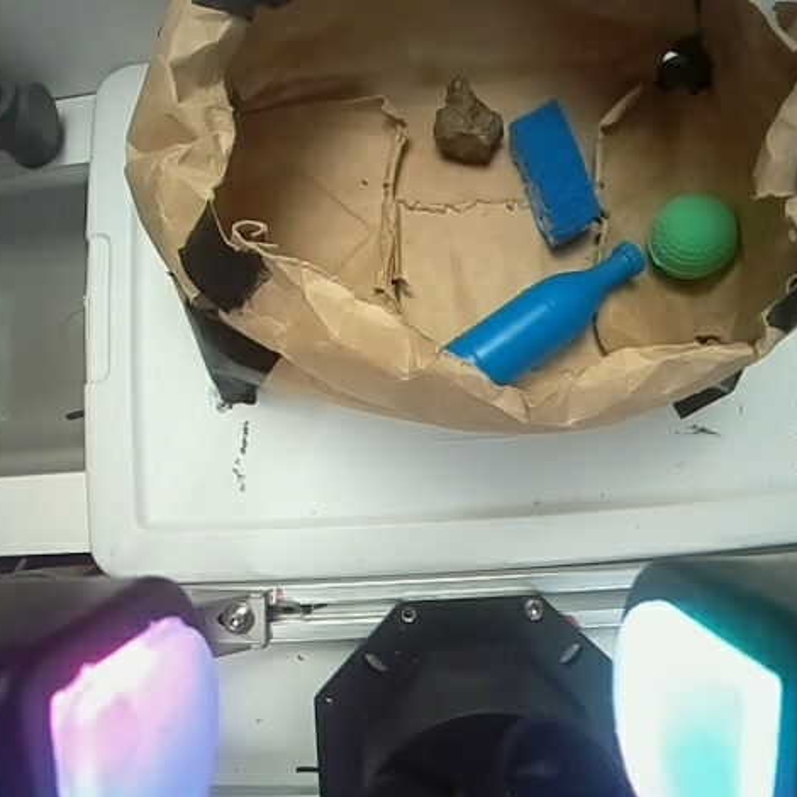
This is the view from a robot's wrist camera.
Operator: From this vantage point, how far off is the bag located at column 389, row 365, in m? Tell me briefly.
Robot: The camera sees the bag located at column 389, row 365 at a depth of 0.167 meters.
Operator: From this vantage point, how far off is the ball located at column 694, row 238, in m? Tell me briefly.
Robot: The camera sees the ball located at column 694, row 238 at a depth of 0.259 meters.
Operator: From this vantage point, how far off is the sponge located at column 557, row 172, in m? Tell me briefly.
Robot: The camera sees the sponge located at column 557, row 172 at a depth of 0.270 meters.
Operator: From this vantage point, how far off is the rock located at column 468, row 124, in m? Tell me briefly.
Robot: The camera sees the rock located at column 468, row 124 at a depth of 0.274 meters.
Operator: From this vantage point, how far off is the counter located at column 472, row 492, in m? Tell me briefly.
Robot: The camera sees the counter located at column 472, row 492 at a depth of 0.288 meters.
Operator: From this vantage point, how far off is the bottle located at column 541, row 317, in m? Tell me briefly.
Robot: The camera sees the bottle located at column 541, row 317 at a depth of 0.258 meters.
